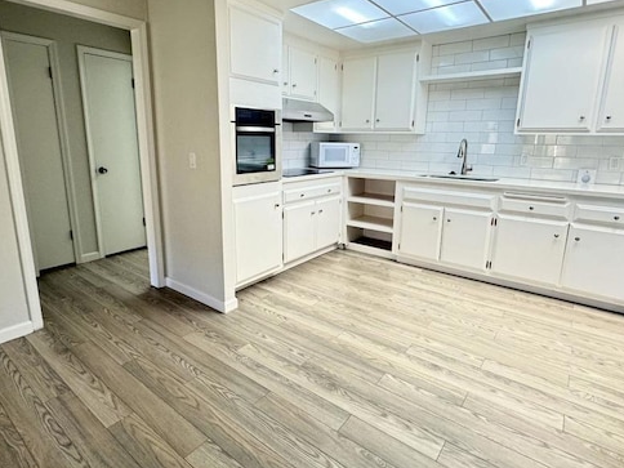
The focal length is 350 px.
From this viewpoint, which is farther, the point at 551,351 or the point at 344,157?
the point at 344,157

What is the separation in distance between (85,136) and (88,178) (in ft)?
1.41

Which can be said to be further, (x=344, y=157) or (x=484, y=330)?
(x=344, y=157)

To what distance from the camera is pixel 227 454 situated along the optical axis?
1564 mm

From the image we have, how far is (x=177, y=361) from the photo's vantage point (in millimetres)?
2153

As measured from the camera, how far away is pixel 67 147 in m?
3.35

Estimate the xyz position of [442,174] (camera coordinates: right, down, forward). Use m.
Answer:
(1.44, -0.67, 3.85)

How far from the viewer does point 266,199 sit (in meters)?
2.96

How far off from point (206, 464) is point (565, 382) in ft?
6.35

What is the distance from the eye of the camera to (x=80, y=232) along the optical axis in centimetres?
361

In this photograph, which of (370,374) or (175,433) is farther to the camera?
(370,374)

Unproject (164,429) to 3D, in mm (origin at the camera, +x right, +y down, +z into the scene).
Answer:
(-683, 898, 1676)

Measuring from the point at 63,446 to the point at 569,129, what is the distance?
13.1 feet

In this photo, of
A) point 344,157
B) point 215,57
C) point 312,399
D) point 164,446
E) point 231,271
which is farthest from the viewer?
point 344,157

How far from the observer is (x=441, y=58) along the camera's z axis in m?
3.71

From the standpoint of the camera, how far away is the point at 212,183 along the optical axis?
2562 millimetres

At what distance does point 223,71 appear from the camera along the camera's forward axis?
2.33m

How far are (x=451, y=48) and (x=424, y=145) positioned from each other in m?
1.04

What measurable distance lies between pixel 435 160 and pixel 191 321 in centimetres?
304

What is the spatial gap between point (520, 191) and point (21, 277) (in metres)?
3.84

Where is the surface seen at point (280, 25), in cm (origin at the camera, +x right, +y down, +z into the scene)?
(-26, -170, 272)

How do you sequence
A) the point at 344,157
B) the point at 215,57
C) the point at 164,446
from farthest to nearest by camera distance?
the point at 344,157 > the point at 215,57 > the point at 164,446

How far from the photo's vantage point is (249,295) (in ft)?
9.86
